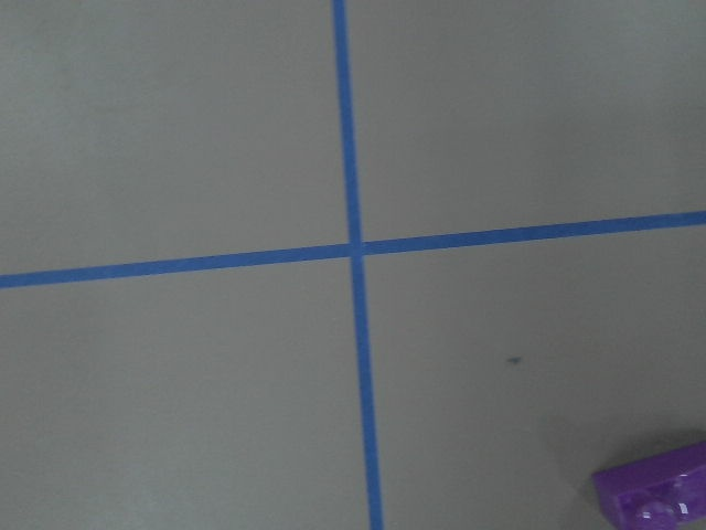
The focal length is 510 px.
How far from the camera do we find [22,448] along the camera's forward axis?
15.23 inches

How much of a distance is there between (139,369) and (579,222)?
0.342 meters

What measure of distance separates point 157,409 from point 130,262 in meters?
0.112

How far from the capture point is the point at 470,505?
37.1 centimetres

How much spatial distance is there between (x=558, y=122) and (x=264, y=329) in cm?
26.4

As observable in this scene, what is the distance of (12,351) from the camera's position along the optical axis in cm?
38.9

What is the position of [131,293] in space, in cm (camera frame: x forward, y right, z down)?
(38.6, -16.7, 1.9)

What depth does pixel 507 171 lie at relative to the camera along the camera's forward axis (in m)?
0.375

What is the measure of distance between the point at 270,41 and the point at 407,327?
237mm

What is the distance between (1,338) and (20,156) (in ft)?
0.459

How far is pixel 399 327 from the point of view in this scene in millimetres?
376

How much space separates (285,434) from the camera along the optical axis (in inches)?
14.89

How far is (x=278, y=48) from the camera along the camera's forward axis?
1.263ft

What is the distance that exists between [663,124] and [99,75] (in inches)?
16.57

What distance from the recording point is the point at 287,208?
0.382 meters

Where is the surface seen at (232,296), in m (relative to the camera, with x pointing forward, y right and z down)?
(0.382, -0.090, 0.021)

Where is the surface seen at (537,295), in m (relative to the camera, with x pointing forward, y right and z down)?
(0.372, 0.134, 0.020)

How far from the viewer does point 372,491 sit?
374 millimetres
